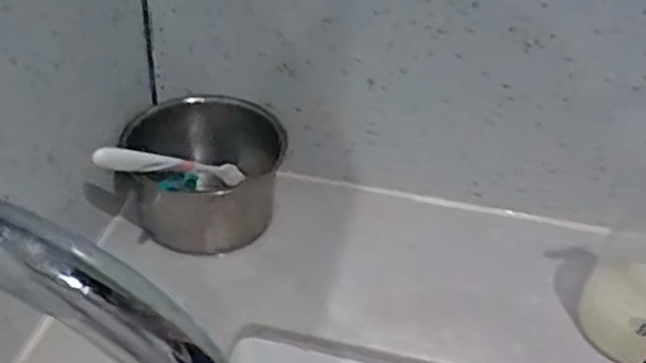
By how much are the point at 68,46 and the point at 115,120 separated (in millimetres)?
95

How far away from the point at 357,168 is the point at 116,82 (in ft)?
0.756

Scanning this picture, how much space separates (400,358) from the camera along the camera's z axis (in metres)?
0.503

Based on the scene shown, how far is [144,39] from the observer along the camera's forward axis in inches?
22.60

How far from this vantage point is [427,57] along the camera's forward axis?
1.827 ft

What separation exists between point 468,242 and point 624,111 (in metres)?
0.166

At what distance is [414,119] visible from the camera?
0.591m

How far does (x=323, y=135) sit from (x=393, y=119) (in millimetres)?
68

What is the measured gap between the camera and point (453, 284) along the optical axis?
0.559 m

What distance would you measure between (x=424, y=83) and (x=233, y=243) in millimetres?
210

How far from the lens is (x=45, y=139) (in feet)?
1.487

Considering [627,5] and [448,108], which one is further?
[448,108]

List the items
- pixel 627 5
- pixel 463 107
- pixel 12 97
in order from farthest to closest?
pixel 463 107 → pixel 627 5 → pixel 12 97

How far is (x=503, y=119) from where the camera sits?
1.894 feet

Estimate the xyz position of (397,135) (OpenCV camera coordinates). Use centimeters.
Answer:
(6.6, -4.1, 60.3)

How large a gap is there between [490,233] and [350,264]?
0.457 ft

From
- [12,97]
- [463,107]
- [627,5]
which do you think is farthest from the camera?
[463,107]

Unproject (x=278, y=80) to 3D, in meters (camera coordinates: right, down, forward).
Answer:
(-0.039, -0.088, 0.590)

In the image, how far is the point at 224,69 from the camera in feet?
1.937

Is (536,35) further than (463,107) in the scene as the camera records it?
No

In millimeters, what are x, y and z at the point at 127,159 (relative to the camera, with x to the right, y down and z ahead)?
(-143, -16, 486)

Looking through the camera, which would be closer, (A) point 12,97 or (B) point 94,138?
(A) point 12,97

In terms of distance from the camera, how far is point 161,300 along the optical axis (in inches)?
5.98
